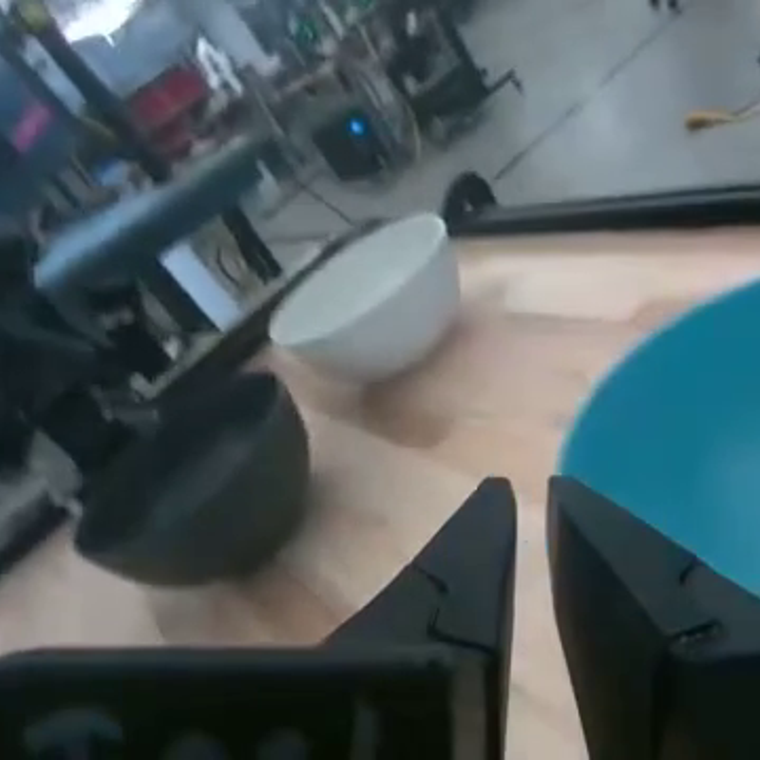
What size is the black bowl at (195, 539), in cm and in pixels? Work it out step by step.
Physical size ≈ 12.6 cm
Edge pixels: (129, 577), (291, 400)
Apparent size = √((291 - 129)² + (577 - 400)²) = 240 px
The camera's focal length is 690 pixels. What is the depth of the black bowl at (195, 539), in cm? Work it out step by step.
Distance from the camera = focal length × physical size / apparent size = 690 × 12.6 / 240 = 36.2 cm
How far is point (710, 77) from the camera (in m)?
3.213
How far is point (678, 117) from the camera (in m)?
3.041
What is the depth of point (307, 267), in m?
0.808
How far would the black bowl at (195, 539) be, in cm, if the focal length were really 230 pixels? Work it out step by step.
Distance from the camera = focal length × physical size / apparent size = 230 × 12.6 / 240 = 12.1 cm
